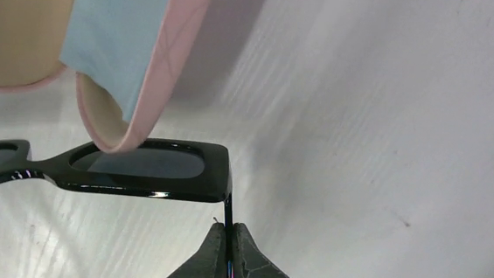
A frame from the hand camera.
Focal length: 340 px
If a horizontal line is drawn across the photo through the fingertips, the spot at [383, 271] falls below it.
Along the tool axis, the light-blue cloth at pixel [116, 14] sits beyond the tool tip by 1.9in.
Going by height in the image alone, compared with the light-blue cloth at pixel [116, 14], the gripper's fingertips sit lower.
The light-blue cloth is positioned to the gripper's left.
